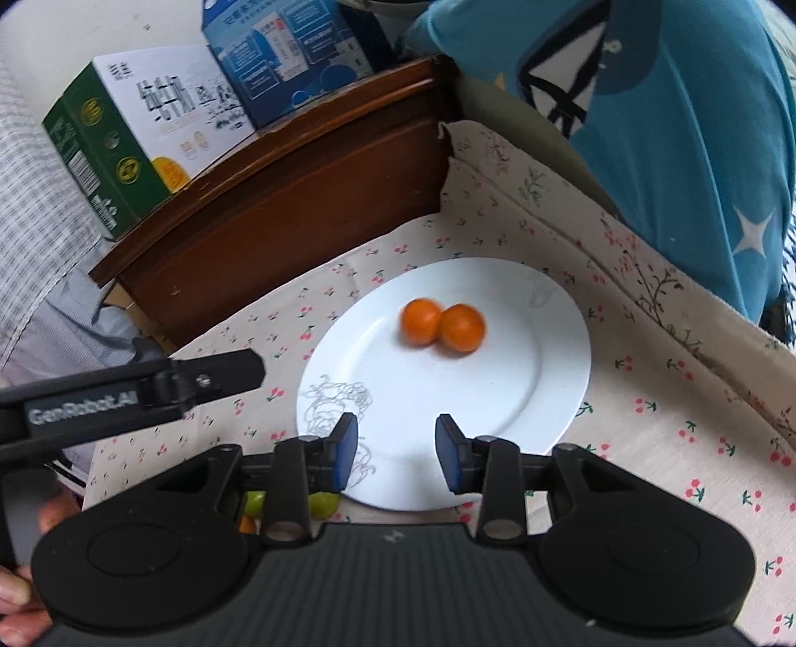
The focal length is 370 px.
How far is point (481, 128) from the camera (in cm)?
26.7
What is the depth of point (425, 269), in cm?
31.7
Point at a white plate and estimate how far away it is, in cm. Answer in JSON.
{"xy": [521, 387], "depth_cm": 21.2}
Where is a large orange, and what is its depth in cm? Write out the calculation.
Pixel: (462, 326)
Edge pixels: (439, 322), (485, 334)
Size in pixels = √((485 - 439)² + (334 - 322)²) = 48 px
Real size ≈ 3.2 cm
Distance from the camera = focal length · real size / size in pixels = 370 · 3.2 / 48 = 24.7 cm
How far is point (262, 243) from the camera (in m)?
0.396
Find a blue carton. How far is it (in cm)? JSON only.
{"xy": [283, 53], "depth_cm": 42.6}
